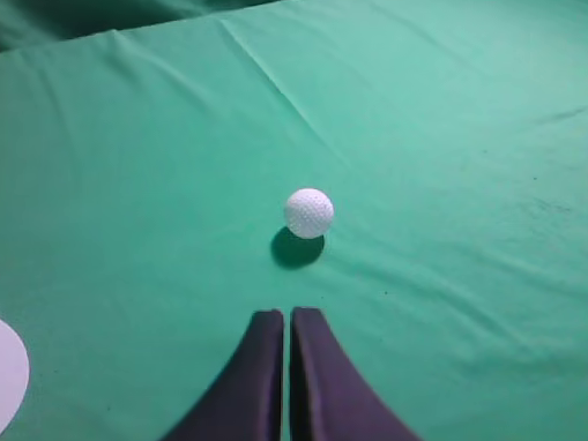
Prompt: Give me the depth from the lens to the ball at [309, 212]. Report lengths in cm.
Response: The ball at [309, 212] sits about 43.4 cm away.

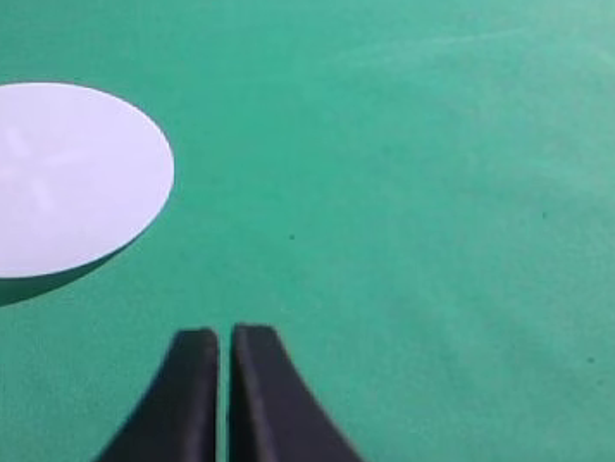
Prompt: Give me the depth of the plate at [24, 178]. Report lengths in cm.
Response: The plate at [24, 178] sits about 33.0 cm away.

